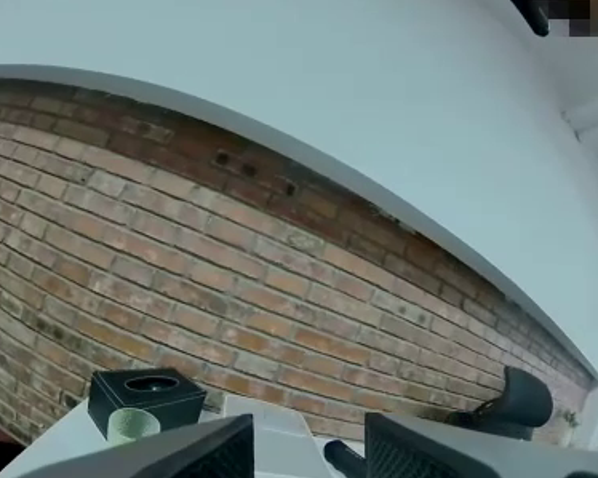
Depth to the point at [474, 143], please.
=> 26.3 inches.
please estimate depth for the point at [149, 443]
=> 2.3 inches.
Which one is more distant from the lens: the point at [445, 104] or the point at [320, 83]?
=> The point at [445, 104].
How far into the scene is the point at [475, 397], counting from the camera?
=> 26.8 inches.
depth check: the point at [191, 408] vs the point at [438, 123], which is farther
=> The point at [438, 123].
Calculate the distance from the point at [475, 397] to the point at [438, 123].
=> 39.4 inches.
